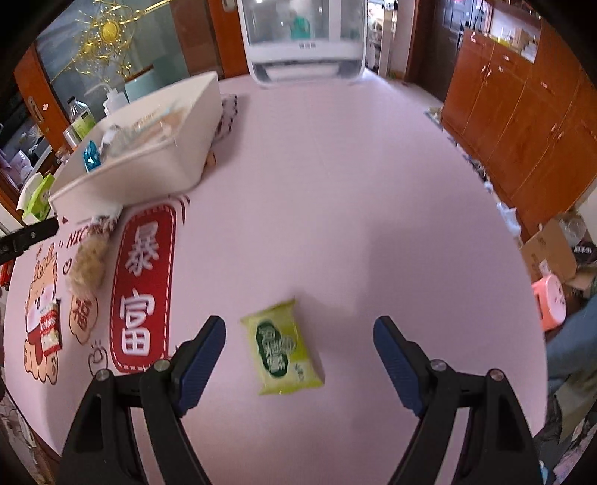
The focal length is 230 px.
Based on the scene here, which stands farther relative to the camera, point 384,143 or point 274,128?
point 274,128

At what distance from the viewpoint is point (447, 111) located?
136.6 centimetres

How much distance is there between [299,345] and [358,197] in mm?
166

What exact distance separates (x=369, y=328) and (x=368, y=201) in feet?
0.44

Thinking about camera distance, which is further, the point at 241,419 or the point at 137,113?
the point at 137,113

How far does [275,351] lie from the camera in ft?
0.52

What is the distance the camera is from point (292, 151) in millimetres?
282

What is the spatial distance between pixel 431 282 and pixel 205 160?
322mm

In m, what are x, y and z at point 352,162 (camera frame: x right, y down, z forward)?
(0.067, -0.120, 0.267)

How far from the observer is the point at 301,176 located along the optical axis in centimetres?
25.9

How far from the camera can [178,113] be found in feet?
0.80

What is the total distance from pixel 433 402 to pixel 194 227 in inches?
10.04

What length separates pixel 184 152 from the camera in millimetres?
214

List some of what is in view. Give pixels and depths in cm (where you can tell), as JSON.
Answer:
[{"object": "green snack packet", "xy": [282, 349], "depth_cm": 15.9}, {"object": "noodle packet", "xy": [90, 261]}, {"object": "red packet", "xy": [50, 328]}, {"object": "white appliance", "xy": [302, 37]}, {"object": "cardboard box", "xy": [552, 250]}]

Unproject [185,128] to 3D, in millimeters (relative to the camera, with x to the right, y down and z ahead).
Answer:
(-128, -143, 203)

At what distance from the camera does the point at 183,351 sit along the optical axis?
7.9cm

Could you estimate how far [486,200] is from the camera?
235mm

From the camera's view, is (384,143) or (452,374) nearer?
(452,374)
